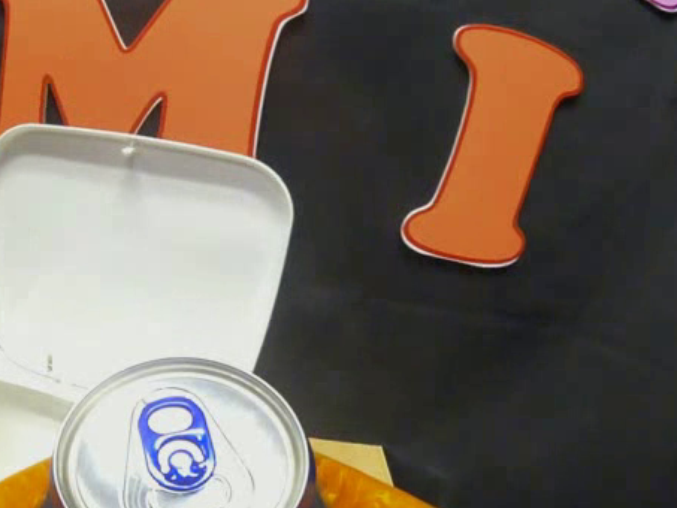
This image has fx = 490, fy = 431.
From the viewpoint of this photo, pixel (141, 187) is 9 inches away.
The distance separating pixel (53, 102) and the can at (180, 466) is roughly 18 inches.
In camera coordinates, pixel (314, 44) has a depth of 17 inches.
From pixel (203, 380) to pixel (205, 85) it is 15 inches.
Between the can at (180, 466) and pixel (53, 102), the one more in the foreground is the can at (180, 466).
The estimated depth of pixel (487, 18) from the camera is 16 inches.
